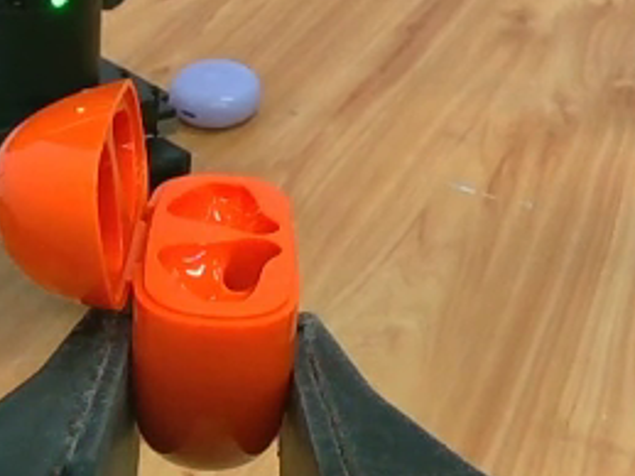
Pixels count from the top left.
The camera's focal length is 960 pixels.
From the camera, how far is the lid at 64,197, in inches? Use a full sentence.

The distance between the lens and the lid at 64,197 is 4.3in.

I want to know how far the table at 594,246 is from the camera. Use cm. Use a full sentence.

The camera is separated from the table at 594,246 by 44.6cm.

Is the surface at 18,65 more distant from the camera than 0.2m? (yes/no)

yes

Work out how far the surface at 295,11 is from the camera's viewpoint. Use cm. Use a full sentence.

The estimated depth of the surface at 295,11 from the camera is 61.6cm.

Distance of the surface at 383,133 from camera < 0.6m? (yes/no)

yes

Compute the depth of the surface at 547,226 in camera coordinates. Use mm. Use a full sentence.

From the lens, the surface at 547,226 is about 456mm away.

